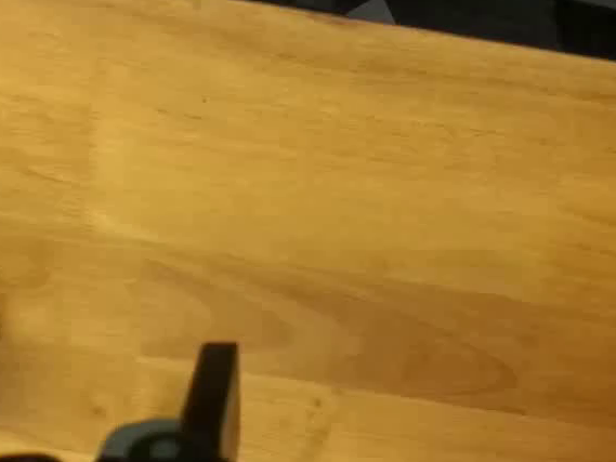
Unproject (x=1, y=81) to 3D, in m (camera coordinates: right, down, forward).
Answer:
(-0.173, -0.084, 0.453)

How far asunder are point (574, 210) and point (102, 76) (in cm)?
28.1

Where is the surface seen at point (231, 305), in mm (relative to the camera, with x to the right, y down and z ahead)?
(-47, 46, 486)

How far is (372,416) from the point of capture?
1.649 ft

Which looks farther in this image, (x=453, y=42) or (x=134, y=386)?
(x=134, y=386)

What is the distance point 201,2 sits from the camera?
1.448 ft

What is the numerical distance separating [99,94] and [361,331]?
0.208 m

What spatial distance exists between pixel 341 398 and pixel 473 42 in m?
0.228

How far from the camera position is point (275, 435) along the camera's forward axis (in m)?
0.508

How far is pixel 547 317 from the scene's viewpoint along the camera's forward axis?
0.483m

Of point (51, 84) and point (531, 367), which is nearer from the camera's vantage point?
point (51, 84)

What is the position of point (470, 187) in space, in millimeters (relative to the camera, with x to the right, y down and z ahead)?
(94, -25, 463)

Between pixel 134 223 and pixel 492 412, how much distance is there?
0.252 meters

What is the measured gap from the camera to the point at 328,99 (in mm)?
452

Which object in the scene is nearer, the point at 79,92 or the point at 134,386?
the point at 79,92

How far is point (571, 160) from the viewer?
0.458 m

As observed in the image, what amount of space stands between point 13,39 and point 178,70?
92 millimetres

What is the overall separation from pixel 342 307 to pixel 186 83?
16.1 cm

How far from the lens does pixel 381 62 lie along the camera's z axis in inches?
17.58

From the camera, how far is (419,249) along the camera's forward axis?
0.474 m

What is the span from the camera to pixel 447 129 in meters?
0.455
